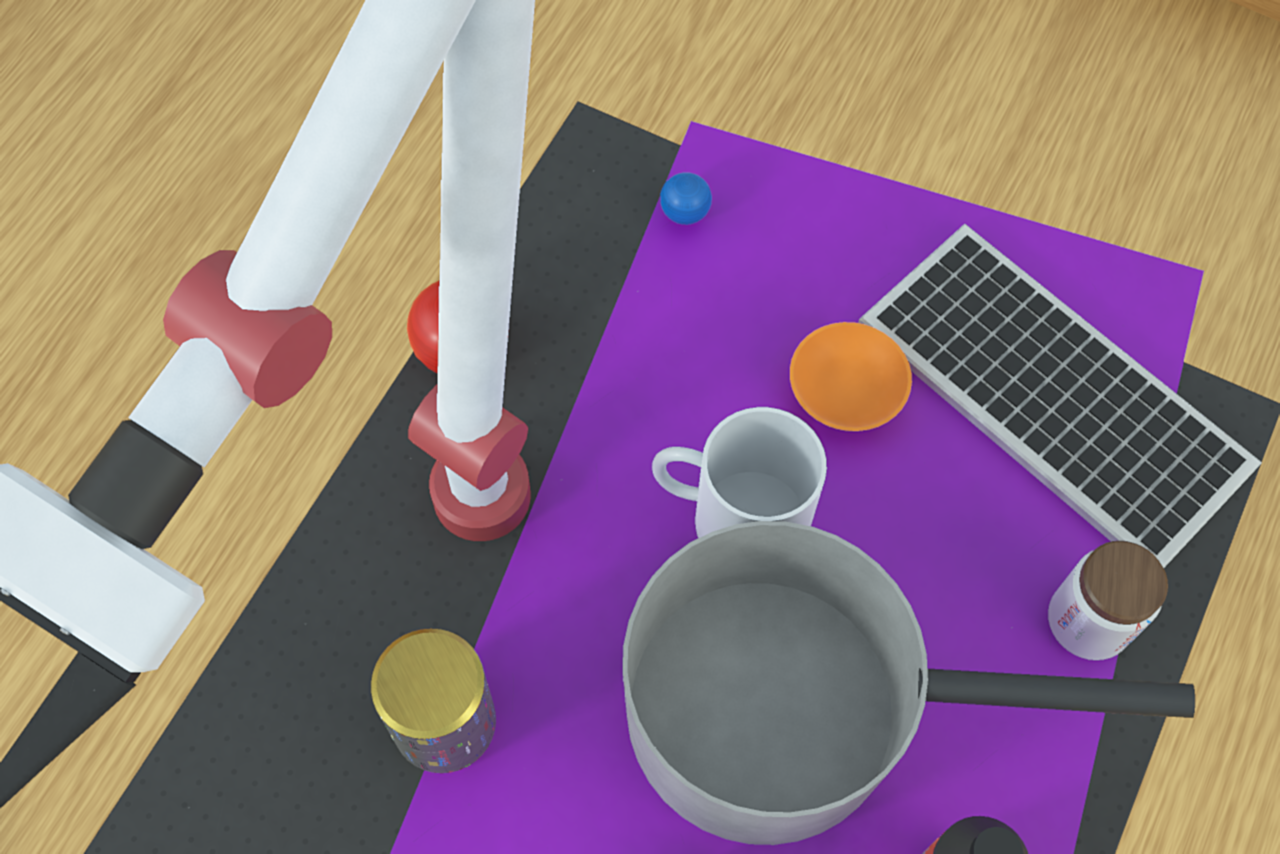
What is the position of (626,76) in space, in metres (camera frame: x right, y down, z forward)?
(-0.022, -0.565, 2.469)

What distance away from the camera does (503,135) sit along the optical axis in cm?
79.9

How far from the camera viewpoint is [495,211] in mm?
848

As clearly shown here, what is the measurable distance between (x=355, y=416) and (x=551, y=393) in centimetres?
105.0

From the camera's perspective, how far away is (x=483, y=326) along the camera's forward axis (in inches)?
36.73

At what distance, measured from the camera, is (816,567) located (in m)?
1.093

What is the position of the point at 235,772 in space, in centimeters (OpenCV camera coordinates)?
(-28.7, 24.5, 108.5)

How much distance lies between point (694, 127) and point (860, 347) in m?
0.255

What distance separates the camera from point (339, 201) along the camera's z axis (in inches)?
28.63

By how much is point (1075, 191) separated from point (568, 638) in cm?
154.3

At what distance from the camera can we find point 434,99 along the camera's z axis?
2446mm

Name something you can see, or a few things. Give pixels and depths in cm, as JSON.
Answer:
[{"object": "keyboard", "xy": [1061, 397], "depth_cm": 119.8}, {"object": "jar", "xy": [1108, 600], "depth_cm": 104.6}]

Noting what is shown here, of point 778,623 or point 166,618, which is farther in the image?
point 778,623

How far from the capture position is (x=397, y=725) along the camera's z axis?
99.0cm

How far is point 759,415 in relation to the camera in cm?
109.0

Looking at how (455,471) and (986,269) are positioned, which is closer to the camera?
(455,471)

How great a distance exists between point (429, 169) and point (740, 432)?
1400 millimetres

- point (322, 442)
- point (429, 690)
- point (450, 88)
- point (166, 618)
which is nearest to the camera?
point (166, 618)
